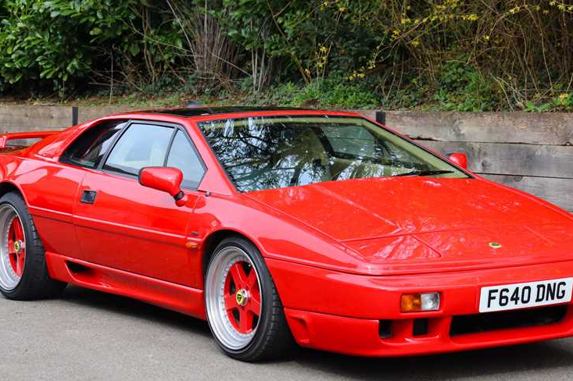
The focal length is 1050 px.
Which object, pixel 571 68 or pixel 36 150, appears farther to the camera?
pixel 571 68

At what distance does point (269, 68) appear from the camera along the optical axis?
1166 centimetres

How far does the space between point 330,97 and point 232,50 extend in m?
2.59

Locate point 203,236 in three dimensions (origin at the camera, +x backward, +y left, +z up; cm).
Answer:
(-550, 43, -24)

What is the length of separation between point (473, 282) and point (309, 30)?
20.3 feet

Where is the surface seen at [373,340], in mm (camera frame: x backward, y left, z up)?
(-4684, -387, -667)

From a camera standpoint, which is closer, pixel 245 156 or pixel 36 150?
pixel 245 156

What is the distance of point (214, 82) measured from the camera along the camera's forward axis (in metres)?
12.4

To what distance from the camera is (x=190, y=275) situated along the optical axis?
567 centimetres

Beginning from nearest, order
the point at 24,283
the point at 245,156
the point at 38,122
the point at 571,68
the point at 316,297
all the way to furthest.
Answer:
1. the point at 316,297
2. the point at 245,156
3. the point at 24,283
4. the point at 571,68
5. the point at 38,122

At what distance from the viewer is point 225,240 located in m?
5.38

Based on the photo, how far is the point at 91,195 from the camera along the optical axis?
645 centimetres

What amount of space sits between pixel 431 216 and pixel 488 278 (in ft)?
1.92

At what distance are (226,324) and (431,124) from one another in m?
3.53

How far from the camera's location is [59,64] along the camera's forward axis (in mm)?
13552

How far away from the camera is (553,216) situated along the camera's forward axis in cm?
552

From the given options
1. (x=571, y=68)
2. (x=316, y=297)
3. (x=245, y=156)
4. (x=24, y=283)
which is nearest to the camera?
(x=316, y=297)

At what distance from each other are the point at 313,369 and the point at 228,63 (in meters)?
7.53

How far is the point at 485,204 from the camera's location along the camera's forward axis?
5.53m

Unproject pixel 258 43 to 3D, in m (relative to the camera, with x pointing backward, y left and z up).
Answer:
(-11.35, 0.30, 1.59)

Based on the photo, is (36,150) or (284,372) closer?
(284,372)

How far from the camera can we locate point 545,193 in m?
7.62

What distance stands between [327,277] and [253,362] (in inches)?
31.1
